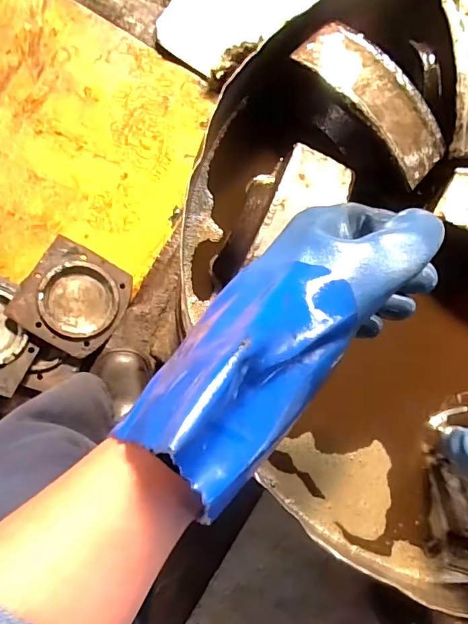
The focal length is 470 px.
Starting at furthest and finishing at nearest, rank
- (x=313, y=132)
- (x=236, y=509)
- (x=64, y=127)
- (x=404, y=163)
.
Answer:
(x=64, y=127), (x=236, y=509), (x=313, y=132), (x=404, y=163)

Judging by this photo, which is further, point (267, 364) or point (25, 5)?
point (25, 5)

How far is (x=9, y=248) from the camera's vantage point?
2.615 feet

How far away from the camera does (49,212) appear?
805 millimetres

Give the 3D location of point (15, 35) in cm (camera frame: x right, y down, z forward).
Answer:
(-39.5, -50.0, 85.4)

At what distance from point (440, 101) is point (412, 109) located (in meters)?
0.047

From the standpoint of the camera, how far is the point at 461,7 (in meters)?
0.438

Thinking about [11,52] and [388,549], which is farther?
[11,52]

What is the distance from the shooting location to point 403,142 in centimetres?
42.3

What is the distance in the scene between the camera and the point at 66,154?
0.814 meters

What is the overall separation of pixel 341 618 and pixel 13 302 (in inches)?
27.47

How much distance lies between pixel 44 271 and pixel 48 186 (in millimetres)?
169

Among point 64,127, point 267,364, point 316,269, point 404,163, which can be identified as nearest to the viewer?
point 267,364

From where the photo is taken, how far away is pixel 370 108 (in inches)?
16.28

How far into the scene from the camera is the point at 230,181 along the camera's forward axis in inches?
18.23

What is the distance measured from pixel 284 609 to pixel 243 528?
0.135 meters

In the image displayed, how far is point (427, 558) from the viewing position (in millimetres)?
426

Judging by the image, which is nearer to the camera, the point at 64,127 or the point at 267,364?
the point at 267,364

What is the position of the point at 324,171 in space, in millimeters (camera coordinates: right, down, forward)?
(80, -124, 416)

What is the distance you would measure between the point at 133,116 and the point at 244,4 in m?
0.298

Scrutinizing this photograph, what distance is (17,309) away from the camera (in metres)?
0.724

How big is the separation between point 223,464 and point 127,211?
67.7 cm

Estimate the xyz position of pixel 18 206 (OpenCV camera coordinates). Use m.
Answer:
(-0.367, -0.179, 0.804)
